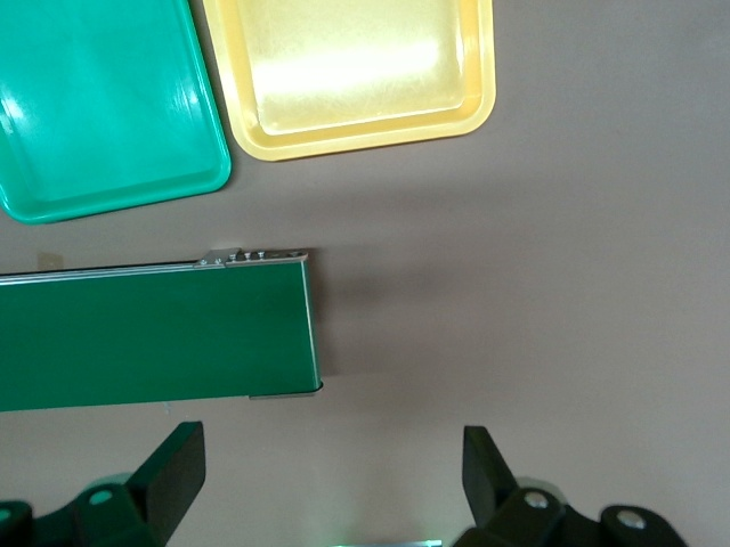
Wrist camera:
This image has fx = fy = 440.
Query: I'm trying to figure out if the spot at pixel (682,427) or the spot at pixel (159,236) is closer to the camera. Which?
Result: the spot at pixel (159,236)
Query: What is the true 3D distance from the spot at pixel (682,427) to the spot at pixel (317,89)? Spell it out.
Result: six hundred thirty-nine millimetres
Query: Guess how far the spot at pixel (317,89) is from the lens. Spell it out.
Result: four hundred fifty-four millimetres
